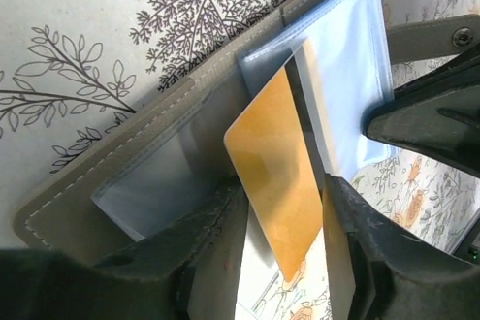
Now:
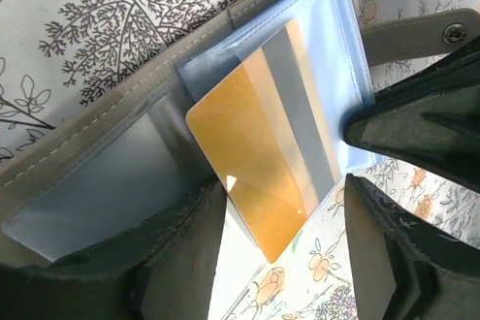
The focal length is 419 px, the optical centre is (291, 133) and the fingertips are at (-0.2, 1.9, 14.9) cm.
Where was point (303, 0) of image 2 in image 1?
[346, 1]
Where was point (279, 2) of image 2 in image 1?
[324, 2]
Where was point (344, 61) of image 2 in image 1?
[371, 60]
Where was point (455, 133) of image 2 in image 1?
[466, 126]
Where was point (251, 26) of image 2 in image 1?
[301, 24]
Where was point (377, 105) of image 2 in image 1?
[396, 101]
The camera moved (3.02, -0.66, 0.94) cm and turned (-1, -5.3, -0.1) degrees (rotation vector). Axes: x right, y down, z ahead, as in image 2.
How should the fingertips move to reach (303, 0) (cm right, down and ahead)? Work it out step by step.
Match in image 1: (346, 1)
Lens distortion: small
With the camera's turn undone = (346, 1) rotated by (1, 5.3, 0.1) degrees = (387, -9)
Disparity in x = 387 - 303 = 84 px
Pixels from centre = 387 - 291 = 96 px
Depth = (focal length * move right - pixels from centre * move ahead) / disparity = (419 * 3.02 - 96 * 0.94) / 84 = (1265.38 - 90.24) / 84 = 1175.14 / 84 = 14.0 cm
Right of the camera = (x - centre x) * depth / focal length = (303 - 291) * 14.0 / 419 = 0.4 cm
Down from the camera = (y - centre y) * depth / focal length = (0 - 133) * 14.0 / 419 = -4.4 cm
From the fingertips = (right, down, depth) - fingertips = (0.4, -4.4, 14.0) - (-0.2, 1.9, 14.9) = (0.6, -6.3, -0.9) cm
Between the fingers? no
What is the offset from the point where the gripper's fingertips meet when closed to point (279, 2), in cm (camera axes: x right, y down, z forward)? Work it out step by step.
Match in image 1: (324, 2)
Lens distortion: small
With the camera's turn undone = (324, 2) rotated by (1, 5.3, 0.1) degrees = (364, -8)
Disparity in x = 364 - 279 = 85 px
Pixels from centre = 364 - 291 = 73 px
Depth = (focal length * move right - pixels from centre * move ahead) / disparity = (419 * 3.02 - 73 * 0.94) / 85 = (1265.38 - 68.62) / 85 = 1196.76 / 85 = 14.1 cm
Right of the camera = (x - centre x) * depth / focal length = (279 - 291) * 14.1 / 419 = -0.4 cm
Down from the camera = (y - centre y) * depth / focal length = (2 - 133) * 14.1 / 419 = -4.4 cm
From the fingertips = (right, down, depth) - fingertips = (-0.4, -4.4, 14.1) - (-0.2, 1.9, 14.9) = (-0.2, -6.3, -0.8) cm
Between the fingers? no
